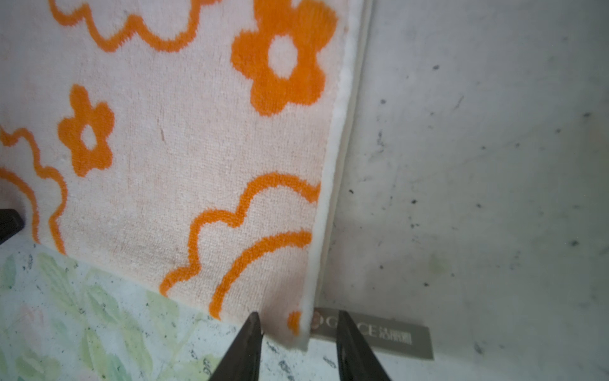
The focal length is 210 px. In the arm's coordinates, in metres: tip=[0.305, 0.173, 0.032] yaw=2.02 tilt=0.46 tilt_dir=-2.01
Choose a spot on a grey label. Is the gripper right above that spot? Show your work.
Grey label: at (389, 330)
Going straight down, the gripper lands at: (301, 313)
Offset right in the image ≈ 0.040 m
Offset up in the image ≈ -0.006 m
Image right, in the arm's axes = (cos(yaw), sin(yaw)) = (cos(2.02), sin(2.02)) = (-0.434, 0.901)
Image up, in the arm's axes = (-sin(yaw), cos(yaw)) = (-0.901, -0.434)
Move = offset right · image right + offset up · image up = 0.040 · (-0.434, 0.901) + (-0.006) · (-0.901, -0.434) = (-0.012, 0.039) m
Target = tip + move = (0.305, 0.173) + (-0.012, 0.039) = (0.293, 0.212) m
Distance to move = √((-0.012)² + 0.039²) = 0.041 m
Lined up (within 0.02 m)? 0.041 ≥ 0.02, so no
